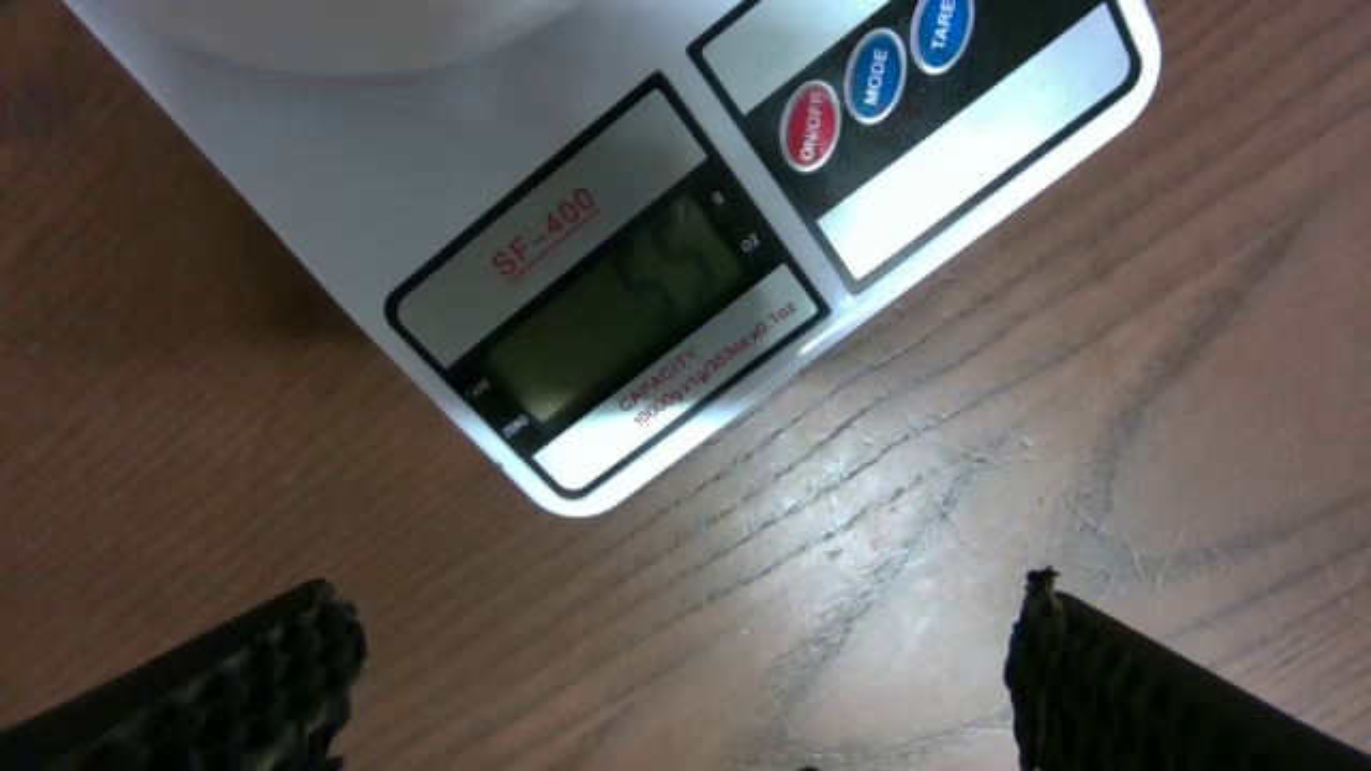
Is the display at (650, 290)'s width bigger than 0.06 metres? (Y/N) N
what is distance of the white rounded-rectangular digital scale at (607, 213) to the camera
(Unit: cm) Roughly 13.0 centimetres.
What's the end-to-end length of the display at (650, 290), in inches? Approximately 2.0 inches.
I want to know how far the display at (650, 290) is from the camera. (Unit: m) The display at (650, 290) sits about 0.135 metres away.
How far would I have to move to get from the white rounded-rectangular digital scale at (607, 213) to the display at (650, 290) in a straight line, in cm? ~1.7 centimetres
